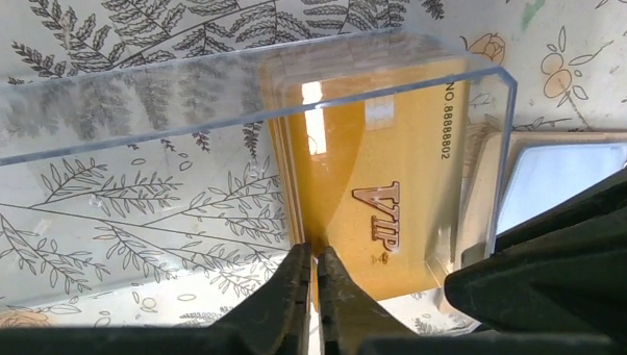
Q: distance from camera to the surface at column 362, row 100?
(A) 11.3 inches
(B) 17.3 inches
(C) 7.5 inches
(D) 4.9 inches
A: (D)
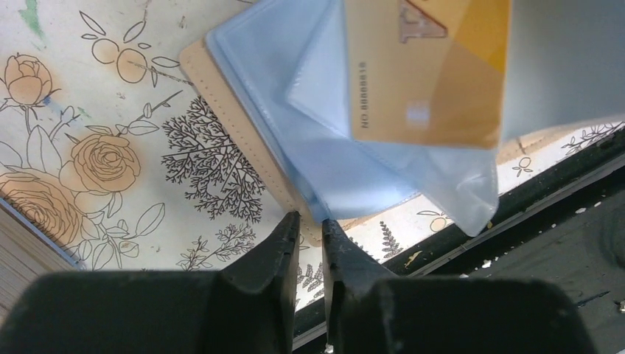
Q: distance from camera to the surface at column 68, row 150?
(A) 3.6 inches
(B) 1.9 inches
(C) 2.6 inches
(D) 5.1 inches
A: (D)
